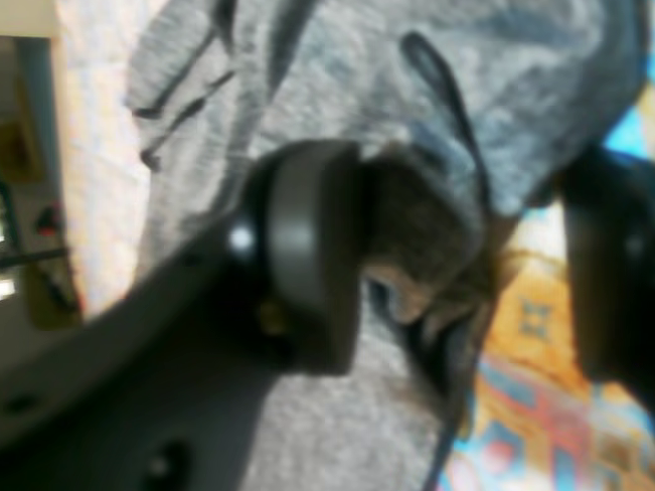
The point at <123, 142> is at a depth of 56 centimetres.
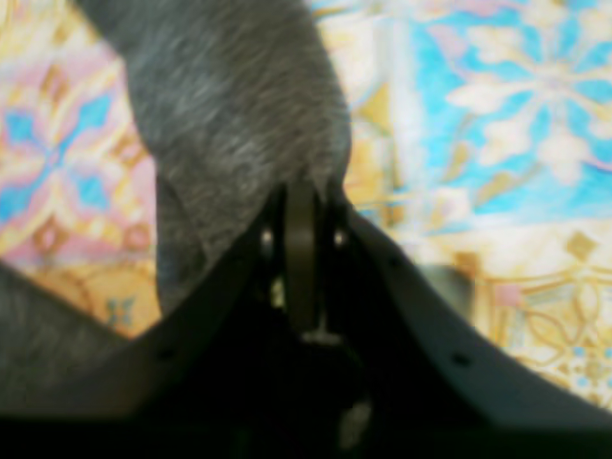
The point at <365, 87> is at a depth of 13 centimetres.
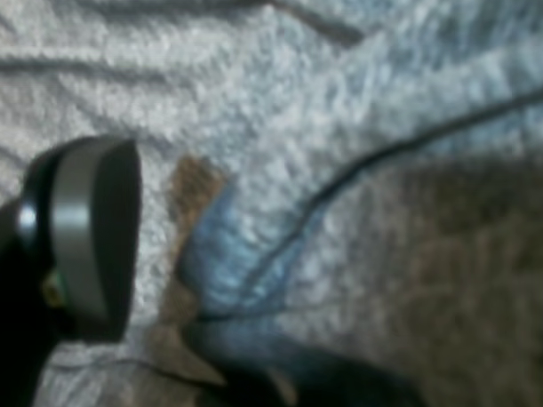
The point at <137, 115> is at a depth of 16 centimetres.
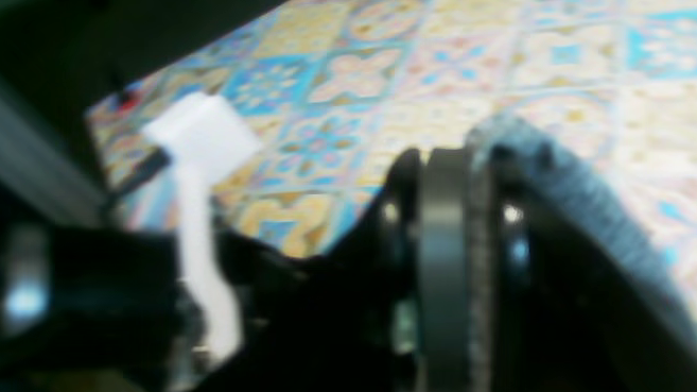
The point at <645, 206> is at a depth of 31 centimetres.
